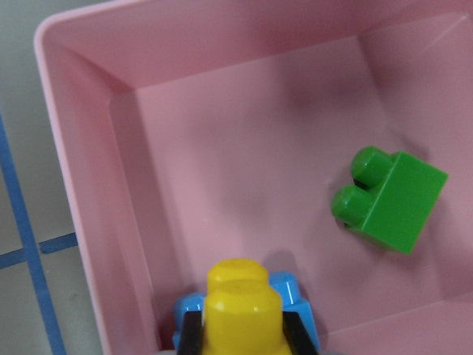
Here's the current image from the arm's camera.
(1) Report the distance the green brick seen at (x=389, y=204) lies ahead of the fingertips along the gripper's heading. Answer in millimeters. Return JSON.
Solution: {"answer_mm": 102}
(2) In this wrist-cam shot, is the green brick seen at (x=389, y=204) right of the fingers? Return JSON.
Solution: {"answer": true}
